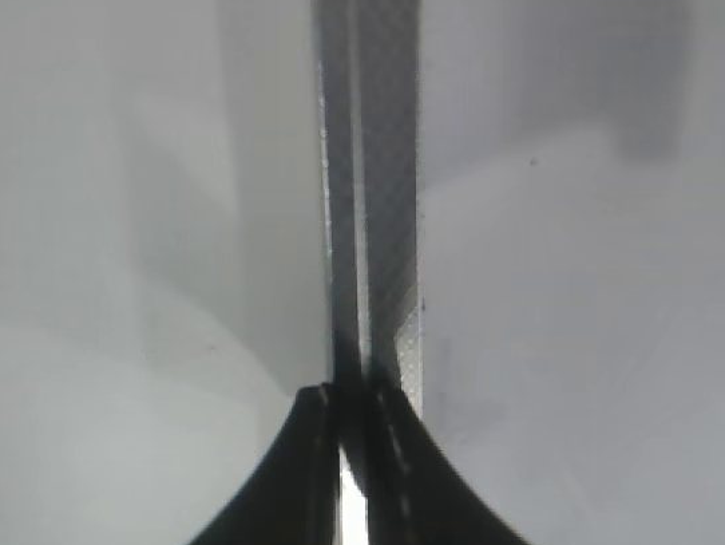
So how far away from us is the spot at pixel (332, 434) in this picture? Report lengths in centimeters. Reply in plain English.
That's 10.1 cm.

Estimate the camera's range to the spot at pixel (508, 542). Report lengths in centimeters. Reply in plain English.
Looks like 7.3 cm.

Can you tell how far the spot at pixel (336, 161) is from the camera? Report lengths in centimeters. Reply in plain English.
About 10.7 cm.

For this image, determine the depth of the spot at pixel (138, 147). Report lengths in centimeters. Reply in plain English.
Roughly 10.9 cm from the viewpoint.

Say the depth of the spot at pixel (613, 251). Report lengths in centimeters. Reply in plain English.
11.8 cm, roughly.

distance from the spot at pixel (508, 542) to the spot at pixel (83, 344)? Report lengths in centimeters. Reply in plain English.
They're about 8.1 cm apart.

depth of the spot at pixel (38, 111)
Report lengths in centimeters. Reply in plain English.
I'd estimate 10.6 cm.

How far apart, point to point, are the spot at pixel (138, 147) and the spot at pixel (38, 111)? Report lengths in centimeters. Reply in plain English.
Around 1.7 cm.

